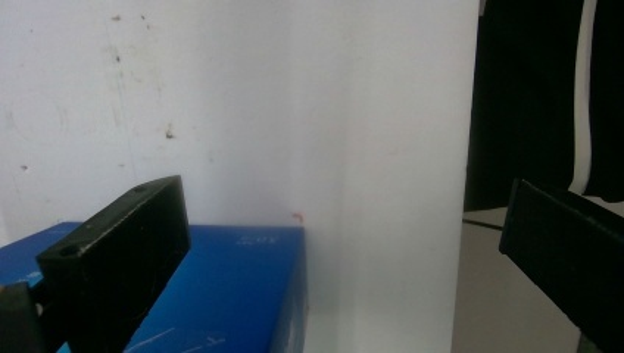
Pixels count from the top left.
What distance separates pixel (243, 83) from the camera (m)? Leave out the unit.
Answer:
0.267
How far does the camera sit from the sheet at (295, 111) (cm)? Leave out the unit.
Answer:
26.9
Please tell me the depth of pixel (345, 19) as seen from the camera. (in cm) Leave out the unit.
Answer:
24.8
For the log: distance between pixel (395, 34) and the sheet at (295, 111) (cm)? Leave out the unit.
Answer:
9.9
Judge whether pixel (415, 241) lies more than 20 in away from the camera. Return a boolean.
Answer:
False
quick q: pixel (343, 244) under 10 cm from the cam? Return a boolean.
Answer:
False
